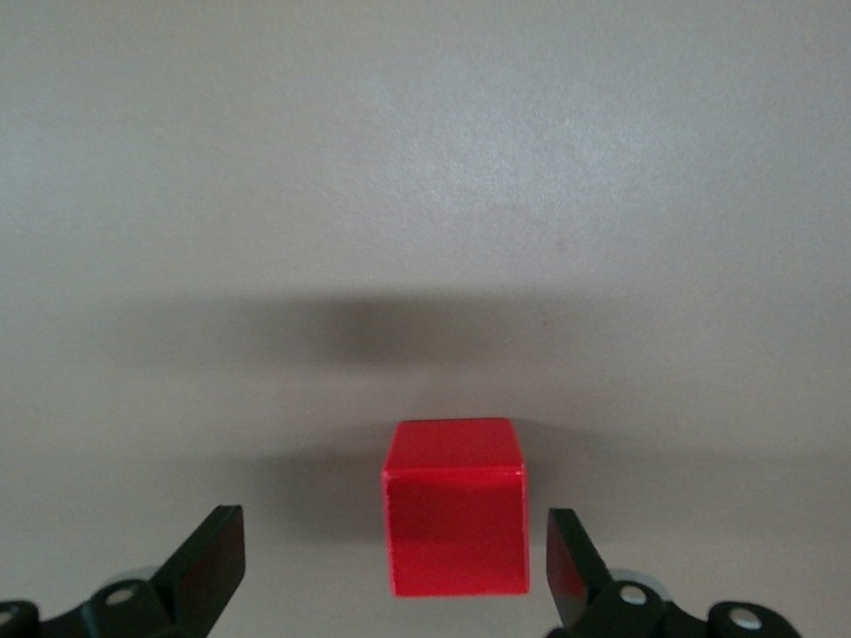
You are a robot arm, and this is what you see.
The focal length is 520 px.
width across the red block - 46 millimetres
the red block depth estimate - 168 millimetres
